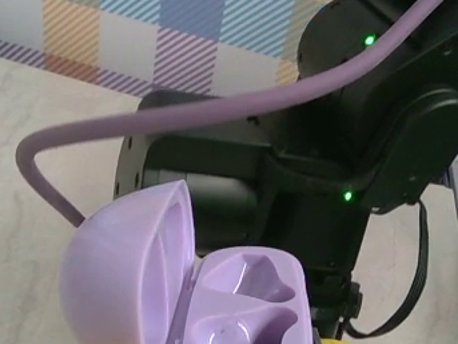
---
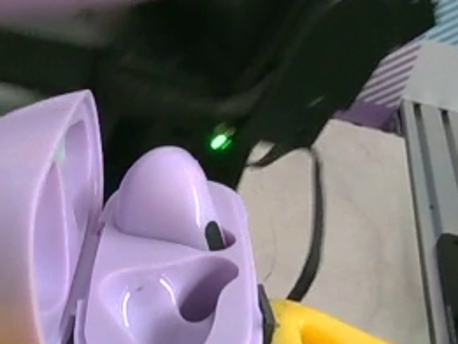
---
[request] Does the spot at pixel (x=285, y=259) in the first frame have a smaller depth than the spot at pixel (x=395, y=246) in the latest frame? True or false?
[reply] true
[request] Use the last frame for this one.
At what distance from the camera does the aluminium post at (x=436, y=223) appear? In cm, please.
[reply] approximately 61 centimeters
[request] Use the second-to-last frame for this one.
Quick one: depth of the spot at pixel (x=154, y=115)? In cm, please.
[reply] approximately 18 centimeters
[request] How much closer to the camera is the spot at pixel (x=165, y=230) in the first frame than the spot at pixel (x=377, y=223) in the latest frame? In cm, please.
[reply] 51 centimeters
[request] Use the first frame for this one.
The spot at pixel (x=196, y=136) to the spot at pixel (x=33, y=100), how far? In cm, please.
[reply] approximately 52 centimeters
